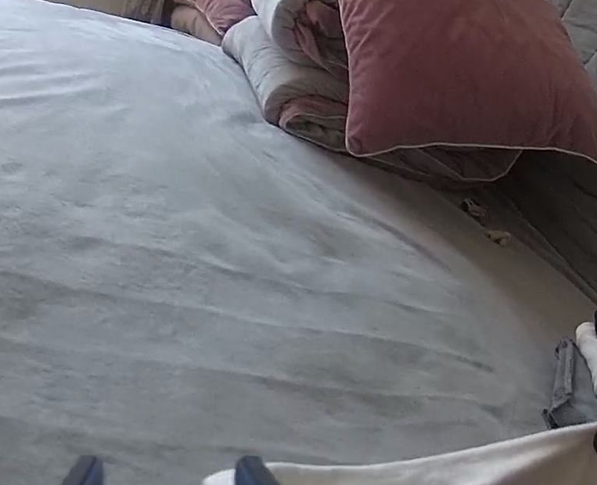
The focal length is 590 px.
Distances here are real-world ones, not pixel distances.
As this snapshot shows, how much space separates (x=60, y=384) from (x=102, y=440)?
39 mm

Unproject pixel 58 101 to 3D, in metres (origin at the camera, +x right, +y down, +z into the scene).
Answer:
(-0.266, -0.169, 0.618)

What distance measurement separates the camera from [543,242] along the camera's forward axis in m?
0.987

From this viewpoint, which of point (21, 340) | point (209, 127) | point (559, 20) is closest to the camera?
point (21, 340)

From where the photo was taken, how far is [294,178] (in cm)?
70.1

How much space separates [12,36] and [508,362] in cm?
82.2

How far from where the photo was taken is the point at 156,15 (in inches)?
83.08

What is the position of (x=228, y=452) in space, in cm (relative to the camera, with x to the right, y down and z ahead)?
(-3.3, 10.4, 27.8)

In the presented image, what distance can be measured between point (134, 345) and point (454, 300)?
0.388m

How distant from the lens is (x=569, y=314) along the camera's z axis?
2.496 feet

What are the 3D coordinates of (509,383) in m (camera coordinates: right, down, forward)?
(0.200, 0.121, 0.507)

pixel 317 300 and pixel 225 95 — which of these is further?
pixel 225 95

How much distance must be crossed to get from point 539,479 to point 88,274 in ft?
0.964

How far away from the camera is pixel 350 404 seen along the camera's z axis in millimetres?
367

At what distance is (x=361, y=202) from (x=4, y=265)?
50.8 cm

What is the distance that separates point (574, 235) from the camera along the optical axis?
3.161ft

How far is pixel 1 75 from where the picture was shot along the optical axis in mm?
626

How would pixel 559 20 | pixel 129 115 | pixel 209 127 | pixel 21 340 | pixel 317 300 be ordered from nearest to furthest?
1. pixel 21 340
2. pixel 317 300
3. pixel 129 115
4. pixel 209 127
5. pixel 559 20

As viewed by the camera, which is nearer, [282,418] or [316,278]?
[282,418]

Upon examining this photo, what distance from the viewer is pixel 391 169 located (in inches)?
38.85

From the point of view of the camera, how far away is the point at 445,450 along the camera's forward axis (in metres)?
0.371

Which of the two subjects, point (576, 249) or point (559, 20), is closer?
point (559, 20)

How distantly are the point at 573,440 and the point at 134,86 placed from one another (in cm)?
71.4
